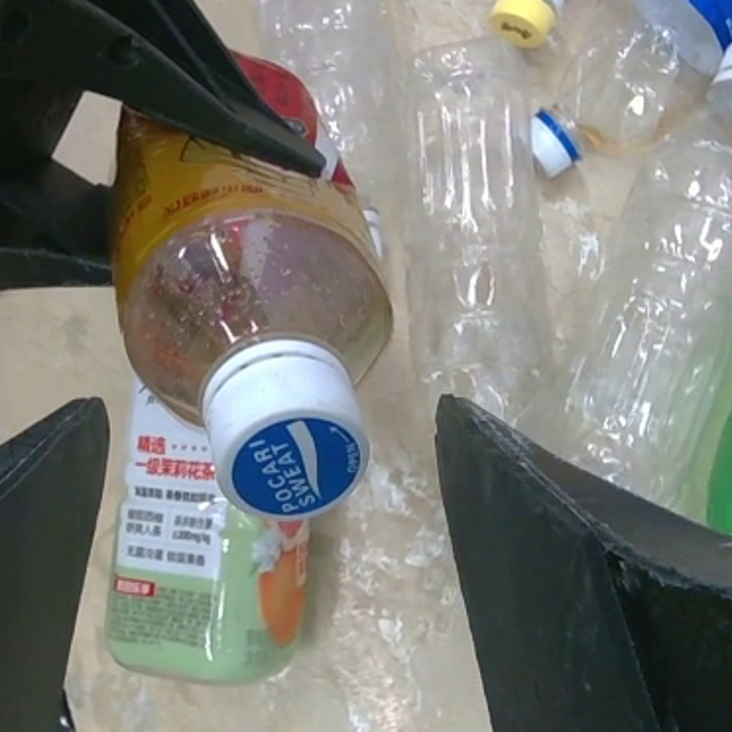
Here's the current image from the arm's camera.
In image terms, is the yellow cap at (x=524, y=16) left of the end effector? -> no
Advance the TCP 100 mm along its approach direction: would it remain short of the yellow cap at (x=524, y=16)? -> yes
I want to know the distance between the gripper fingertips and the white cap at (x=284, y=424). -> around 12 mm
